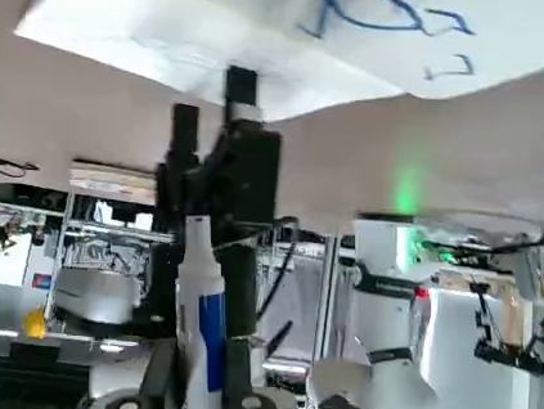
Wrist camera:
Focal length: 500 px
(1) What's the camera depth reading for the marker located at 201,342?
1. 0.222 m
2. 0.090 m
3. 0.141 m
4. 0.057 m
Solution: 3
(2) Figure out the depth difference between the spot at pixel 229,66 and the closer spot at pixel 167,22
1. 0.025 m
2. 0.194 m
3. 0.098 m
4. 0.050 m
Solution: 4
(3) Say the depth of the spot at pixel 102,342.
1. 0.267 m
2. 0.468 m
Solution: 1
